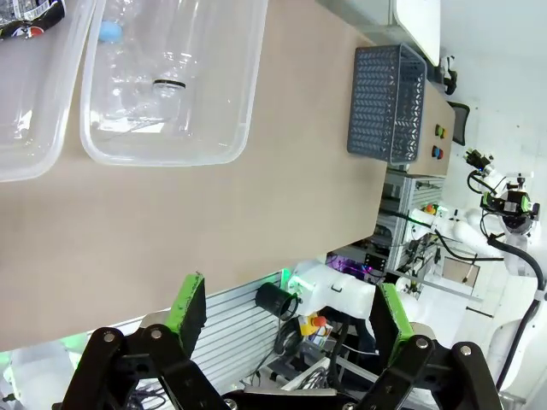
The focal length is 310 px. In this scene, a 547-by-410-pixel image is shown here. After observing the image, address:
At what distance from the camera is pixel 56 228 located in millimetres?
340

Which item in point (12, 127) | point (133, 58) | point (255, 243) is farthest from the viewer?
point (255, 243)

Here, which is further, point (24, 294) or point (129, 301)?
point (129, 301)

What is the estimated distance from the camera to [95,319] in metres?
0.39

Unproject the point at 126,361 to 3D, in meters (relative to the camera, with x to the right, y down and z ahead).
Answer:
(-0.046, 0.049, 0.087)

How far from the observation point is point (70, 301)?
358mm

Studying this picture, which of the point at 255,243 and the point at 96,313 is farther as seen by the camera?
the point at 255,243

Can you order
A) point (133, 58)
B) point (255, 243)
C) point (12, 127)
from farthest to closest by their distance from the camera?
point (255, 243) > point (133, 58) > point (12, 127)

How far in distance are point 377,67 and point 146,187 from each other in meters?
0.64

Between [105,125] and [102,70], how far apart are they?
0.08 metres

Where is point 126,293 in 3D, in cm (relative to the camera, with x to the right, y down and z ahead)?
(-21.6, 12.7, 43.6)

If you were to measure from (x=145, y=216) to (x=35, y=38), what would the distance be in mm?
312

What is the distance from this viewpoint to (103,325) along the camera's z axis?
40.2cm

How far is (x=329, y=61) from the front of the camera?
0.70 metres

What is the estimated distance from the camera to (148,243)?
1.524ft

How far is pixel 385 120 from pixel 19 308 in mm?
834

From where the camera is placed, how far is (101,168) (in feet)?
1.27

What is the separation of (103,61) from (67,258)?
268mm

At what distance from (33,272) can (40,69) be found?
258 mm

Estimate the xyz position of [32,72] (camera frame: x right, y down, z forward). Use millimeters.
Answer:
(-291, -173, 277)

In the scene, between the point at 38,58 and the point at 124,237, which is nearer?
the point at 38,58

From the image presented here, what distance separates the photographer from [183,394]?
0.07 m

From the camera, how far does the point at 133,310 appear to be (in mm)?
447
